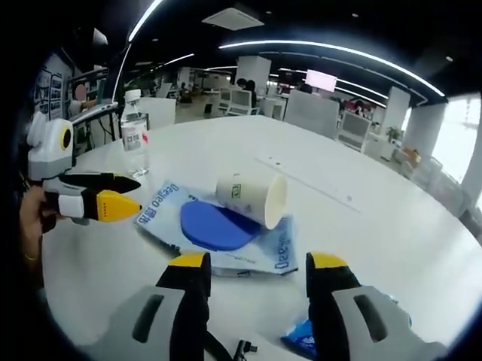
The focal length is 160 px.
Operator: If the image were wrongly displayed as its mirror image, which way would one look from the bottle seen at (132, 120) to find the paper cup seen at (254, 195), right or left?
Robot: left
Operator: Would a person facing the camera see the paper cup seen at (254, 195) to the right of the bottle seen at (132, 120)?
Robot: no
